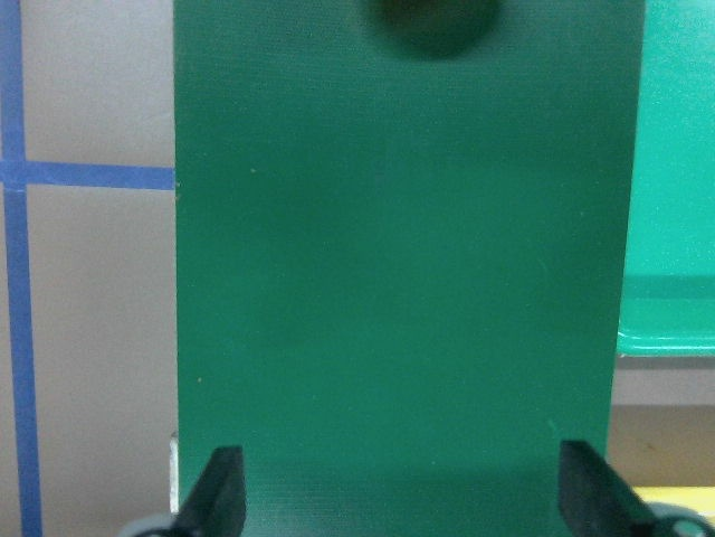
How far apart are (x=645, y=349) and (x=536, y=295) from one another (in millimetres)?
89

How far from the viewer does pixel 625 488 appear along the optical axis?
117mm

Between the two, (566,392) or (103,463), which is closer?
(566,392)

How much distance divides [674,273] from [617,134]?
11.3 centimetres

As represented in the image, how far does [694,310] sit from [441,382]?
0.147 m

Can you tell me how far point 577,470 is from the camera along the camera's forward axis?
0.437 feet

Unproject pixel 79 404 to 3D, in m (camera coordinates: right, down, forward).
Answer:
(-0.133, 0.064, 0.246)

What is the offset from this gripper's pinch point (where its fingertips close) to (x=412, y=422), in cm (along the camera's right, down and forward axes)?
(0.6, -0.5, 1.9)

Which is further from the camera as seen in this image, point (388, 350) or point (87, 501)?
point (87, 501)

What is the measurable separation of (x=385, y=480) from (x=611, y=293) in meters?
0.100

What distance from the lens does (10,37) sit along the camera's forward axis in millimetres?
225

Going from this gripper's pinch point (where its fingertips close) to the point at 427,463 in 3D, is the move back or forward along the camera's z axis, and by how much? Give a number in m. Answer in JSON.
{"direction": "forward", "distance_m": 0.021}

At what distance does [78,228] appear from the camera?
0.236m

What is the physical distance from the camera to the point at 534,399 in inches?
7.04

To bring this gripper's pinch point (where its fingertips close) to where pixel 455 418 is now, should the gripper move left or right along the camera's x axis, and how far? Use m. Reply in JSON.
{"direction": "right", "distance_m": 0.021}

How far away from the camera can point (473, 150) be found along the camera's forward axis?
0.169m

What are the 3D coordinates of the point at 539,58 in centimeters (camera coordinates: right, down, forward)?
(5.7, -6.7, 16.6)

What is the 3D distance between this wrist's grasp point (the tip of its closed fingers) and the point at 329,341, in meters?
0.042

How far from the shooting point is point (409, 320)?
0.174 m

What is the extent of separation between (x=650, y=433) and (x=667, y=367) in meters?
0.035

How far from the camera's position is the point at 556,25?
0.165 m

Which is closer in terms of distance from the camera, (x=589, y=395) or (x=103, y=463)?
(x=589, y=395)

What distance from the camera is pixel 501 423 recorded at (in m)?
0.180

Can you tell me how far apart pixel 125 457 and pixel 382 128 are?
200mm

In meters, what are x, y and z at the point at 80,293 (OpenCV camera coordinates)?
(-0.129, 0.012, 0.240)
